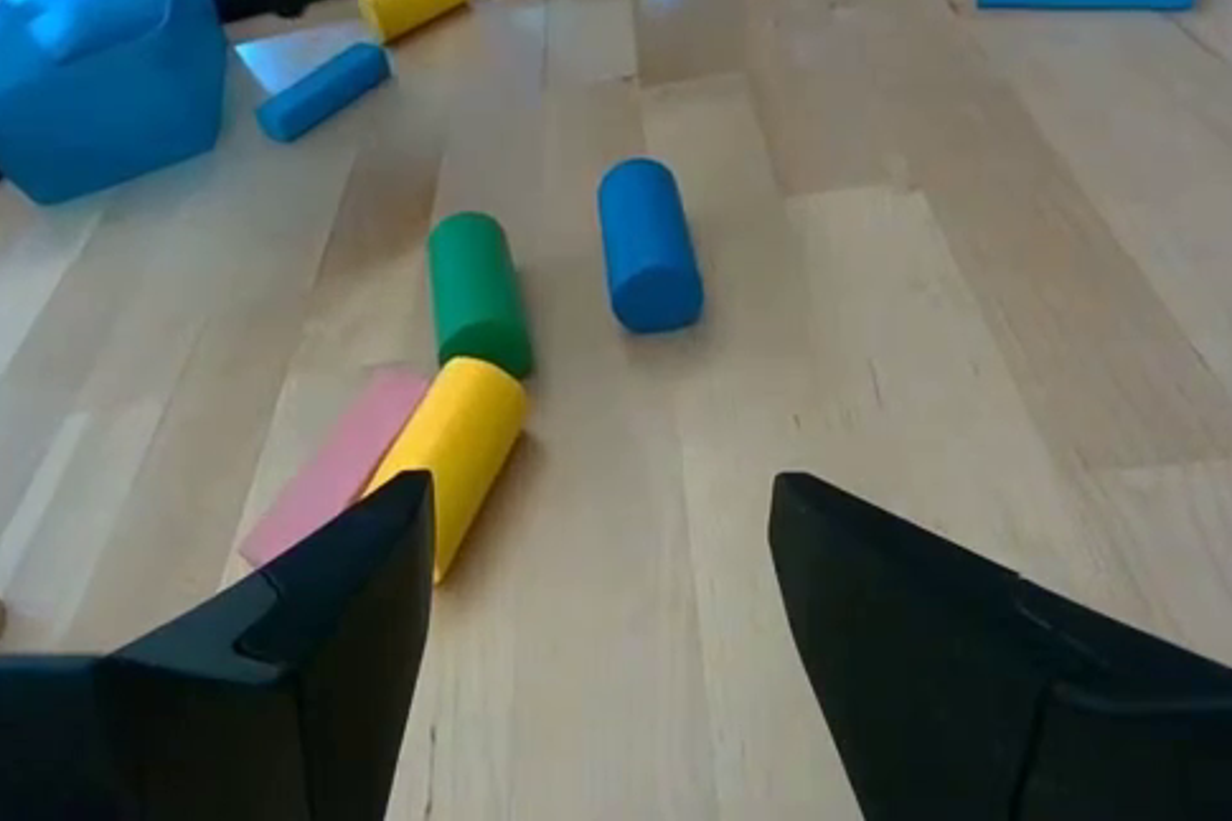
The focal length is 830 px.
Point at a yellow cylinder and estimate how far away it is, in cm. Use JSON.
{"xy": [463, 428], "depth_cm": 23.3}
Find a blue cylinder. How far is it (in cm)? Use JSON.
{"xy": [656, 285], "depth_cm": 25.8}
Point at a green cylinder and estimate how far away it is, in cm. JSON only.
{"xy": [481, 324], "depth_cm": 25.7}
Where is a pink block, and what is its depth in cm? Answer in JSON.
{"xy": [323, 489], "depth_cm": 24.5}
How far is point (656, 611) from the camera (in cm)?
21.1
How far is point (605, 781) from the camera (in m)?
0.187
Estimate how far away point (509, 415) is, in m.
0.243
